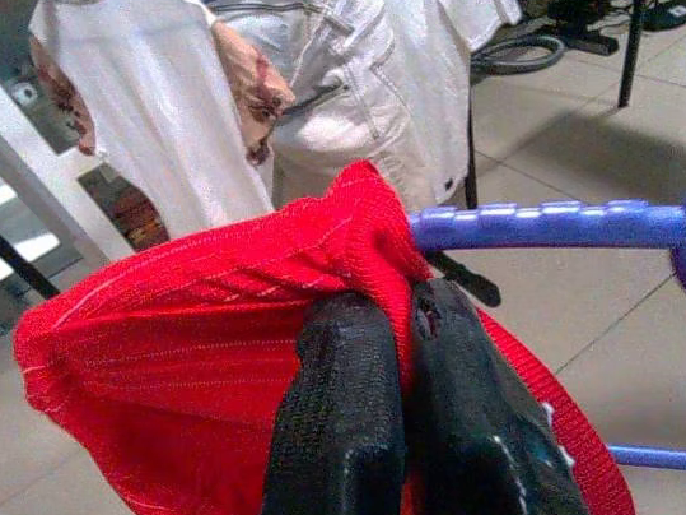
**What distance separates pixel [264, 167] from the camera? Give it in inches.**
29.9 in.

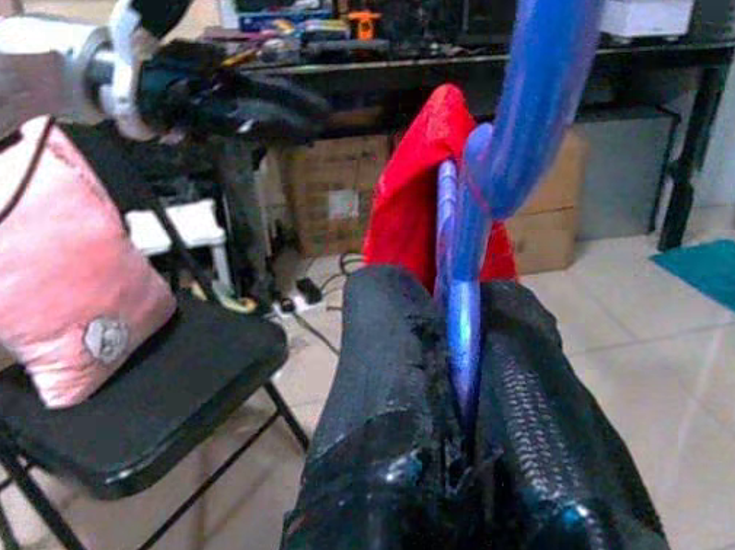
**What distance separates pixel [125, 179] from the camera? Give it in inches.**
39.7 in.

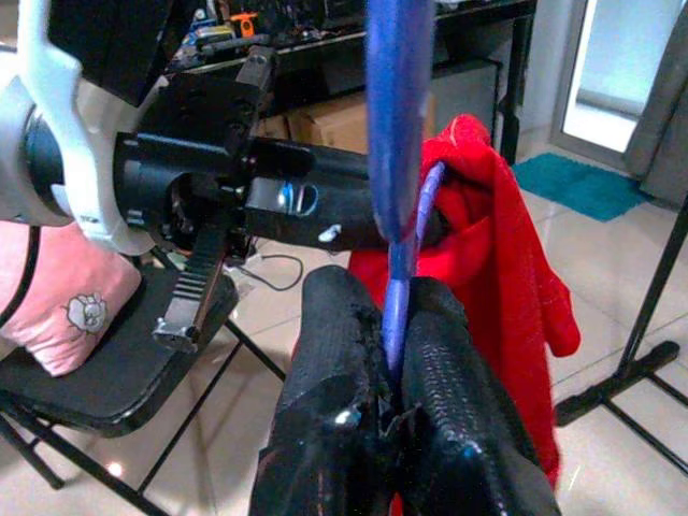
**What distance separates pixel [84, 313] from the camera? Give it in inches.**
30.9 in.

